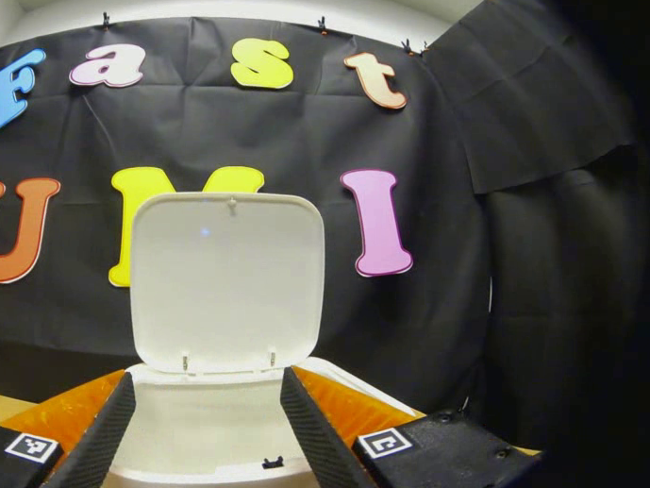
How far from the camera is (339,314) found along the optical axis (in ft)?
2.435

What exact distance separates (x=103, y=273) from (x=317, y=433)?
1.990ft

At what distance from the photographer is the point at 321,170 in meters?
0.779

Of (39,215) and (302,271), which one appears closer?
(302,271)

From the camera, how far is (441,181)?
80.5cm

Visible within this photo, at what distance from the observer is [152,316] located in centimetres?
23.6

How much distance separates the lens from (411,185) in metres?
0.802

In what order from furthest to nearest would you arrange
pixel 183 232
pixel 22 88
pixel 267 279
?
pixel 22 88 > pixel 267 279 > pixel 183 232

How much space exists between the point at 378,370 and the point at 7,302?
0.918m

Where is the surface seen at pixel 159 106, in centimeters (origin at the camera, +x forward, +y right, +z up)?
(61.7, -39.1, 41.7)

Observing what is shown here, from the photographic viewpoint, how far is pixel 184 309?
0.250m

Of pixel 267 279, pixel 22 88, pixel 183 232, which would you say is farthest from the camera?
pixel 22 88

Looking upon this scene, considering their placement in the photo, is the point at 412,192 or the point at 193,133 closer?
the point at 193,133

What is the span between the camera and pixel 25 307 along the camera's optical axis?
378 mm

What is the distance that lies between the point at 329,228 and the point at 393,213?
0.182 m

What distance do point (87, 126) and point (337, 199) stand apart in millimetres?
675

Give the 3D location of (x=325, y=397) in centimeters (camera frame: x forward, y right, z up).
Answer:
(11.8, 0.6, -7.5)

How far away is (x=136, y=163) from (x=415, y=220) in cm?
72.4

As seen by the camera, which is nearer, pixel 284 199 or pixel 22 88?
pixel 284 199

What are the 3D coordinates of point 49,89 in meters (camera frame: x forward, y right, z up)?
(0.458, -0.692, 0.518)

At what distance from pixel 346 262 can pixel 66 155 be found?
0.760 m

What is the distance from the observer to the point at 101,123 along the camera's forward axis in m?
0.536

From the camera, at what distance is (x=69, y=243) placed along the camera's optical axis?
469 mm
